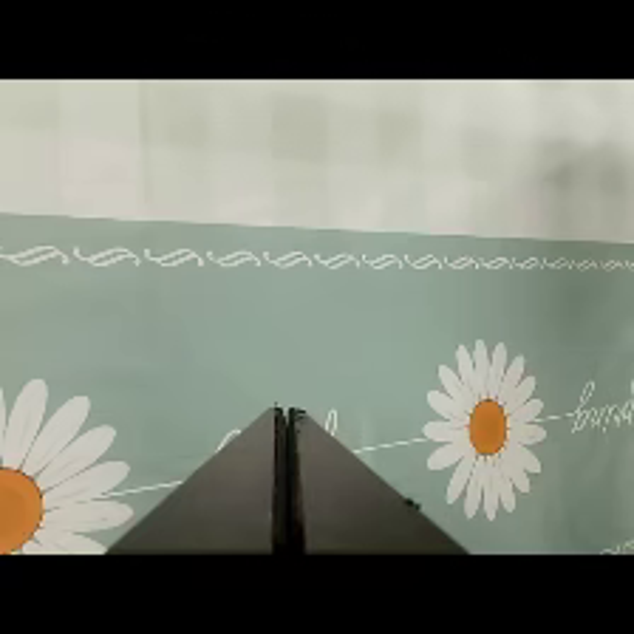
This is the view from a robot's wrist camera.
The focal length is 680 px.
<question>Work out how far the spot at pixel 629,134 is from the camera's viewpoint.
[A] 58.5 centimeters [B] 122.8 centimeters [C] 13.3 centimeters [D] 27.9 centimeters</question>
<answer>[A]</answer>
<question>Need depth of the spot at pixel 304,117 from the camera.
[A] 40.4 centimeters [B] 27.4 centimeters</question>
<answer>[A]</answer>
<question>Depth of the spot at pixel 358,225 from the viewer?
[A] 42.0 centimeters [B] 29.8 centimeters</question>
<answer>[A]</answer>
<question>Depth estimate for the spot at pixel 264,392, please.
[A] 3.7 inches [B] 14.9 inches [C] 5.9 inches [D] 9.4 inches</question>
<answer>[B]</answer>
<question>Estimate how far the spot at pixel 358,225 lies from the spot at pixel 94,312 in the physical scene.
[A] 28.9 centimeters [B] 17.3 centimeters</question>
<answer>[B]</answer>
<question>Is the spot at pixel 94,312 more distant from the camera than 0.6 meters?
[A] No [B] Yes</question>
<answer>[A]</answer>
